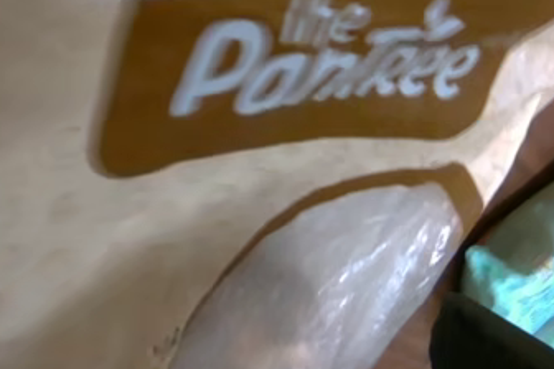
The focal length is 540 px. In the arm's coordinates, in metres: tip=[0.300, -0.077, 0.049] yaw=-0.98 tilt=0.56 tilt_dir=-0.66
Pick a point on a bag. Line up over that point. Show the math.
Bag: pixel (53, 158)
Where the gripper would land: (94, 195)
Error right in the image ~ -0.010 m
Error up in the image ~ 0.012 m
Image right, in the arm's axes = (cos(yaw), sin(yaw)) = (cos(-0.98), sin(-0.98)) = (0.557, -0.830)
Image up, in the arm's axes = (-sin(yaw), cos(yaw)) = (0.830, 0.557)
Move = error right * image right + error up * image up = -0.010 * (0.557, -0.830) + 0.012 * (0.830, 0.557) = (0.004, 0.015) m
New position = tip + move = (0.300, -0.077) + (0.004, 0.015) = (0.304, -0.062) m
Length of the move = sqrt(0.004**2 + 0.015**2) = 0.016 m
Already lined up (within 0.02 m)? 0.016 < 0.02, so yes
